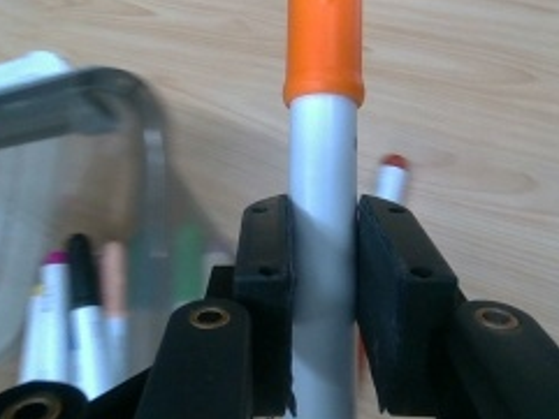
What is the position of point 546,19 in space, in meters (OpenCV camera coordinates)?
(0.155, -0.111, 0.296)

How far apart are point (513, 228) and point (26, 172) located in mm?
322

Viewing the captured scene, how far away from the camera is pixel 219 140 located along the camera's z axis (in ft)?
1.07

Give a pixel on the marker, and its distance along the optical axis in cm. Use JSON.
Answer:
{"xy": [321, 228], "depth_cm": 9.5}

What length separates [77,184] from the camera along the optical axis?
34.5cm

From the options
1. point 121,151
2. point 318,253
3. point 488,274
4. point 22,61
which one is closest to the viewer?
point 318,253

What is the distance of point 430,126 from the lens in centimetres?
29.0

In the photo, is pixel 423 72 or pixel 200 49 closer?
pixel 423 72

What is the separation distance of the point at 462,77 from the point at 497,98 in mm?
24

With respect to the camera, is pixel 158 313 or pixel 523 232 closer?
pixel 158 313

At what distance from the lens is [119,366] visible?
256 mm

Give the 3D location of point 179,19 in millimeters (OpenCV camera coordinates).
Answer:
(-76, -144, 383)

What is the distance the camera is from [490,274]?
0.25m

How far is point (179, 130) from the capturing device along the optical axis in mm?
339

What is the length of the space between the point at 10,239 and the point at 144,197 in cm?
22.1

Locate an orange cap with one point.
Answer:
[321,17]

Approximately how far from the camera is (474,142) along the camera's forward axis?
279 mm

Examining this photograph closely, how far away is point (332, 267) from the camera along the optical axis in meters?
0.09

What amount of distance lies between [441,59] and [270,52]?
0.369 ft
